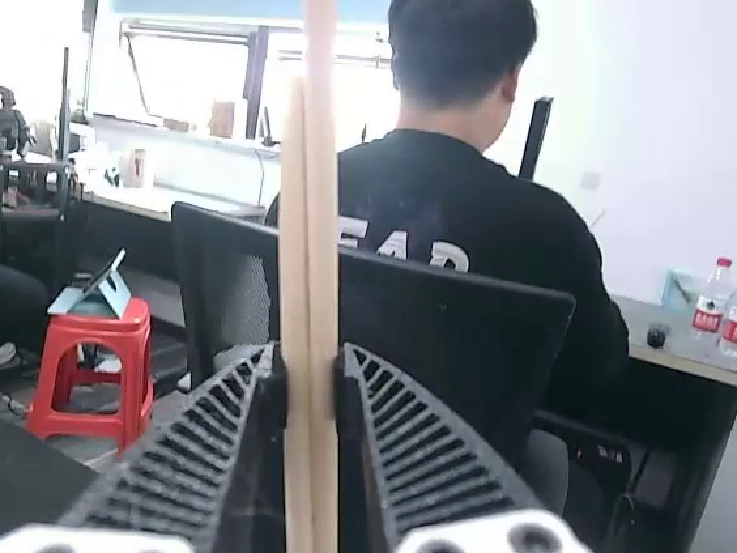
Q1. closer one? pixel 657,519 / the black office chair near 460,343
A1. the black office chair near 460,343

Q2. From the red stool near 96,361, how far is the black office chair near 460,343? Use cm.
A2. approx. 146 cm

Q3. Could you work out the distance between pixel 715,235 and pixel 657,519? Use cm.
A3. approx. 77 cm

Q4. Quick one: depth of the red stool near 96,361? Use cm.
A4. approx. 176 cm

